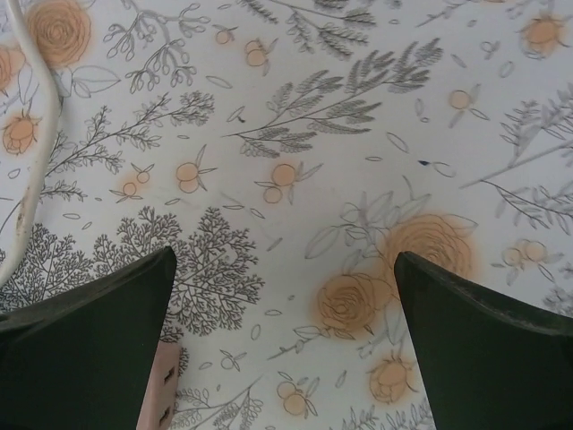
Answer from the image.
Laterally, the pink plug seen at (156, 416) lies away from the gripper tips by 5 cm to the left.
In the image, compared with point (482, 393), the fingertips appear higher.
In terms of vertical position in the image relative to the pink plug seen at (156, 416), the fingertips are further up.
